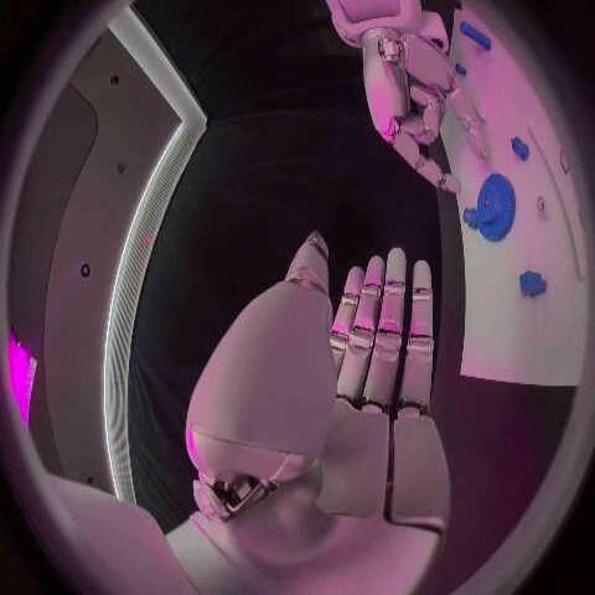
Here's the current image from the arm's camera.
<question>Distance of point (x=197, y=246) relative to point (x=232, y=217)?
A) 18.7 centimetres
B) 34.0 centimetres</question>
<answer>A) 18.7 centimetres</answer>
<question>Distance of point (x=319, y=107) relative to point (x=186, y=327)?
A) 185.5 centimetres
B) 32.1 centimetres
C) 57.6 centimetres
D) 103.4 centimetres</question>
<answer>D) 103.4 centimetres</answer>
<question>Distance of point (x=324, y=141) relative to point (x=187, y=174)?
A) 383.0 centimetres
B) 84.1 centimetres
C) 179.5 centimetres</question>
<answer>B) 84.1 centimetres</answer>
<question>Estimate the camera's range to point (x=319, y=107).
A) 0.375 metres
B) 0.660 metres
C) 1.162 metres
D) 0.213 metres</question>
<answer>B) 0.660 metres</answer>
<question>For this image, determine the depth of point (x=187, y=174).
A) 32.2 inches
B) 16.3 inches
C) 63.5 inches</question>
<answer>A) 32.2 inches</answer>
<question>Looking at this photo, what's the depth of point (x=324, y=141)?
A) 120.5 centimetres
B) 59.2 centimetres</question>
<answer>B) 59.2 centimetres</answer>
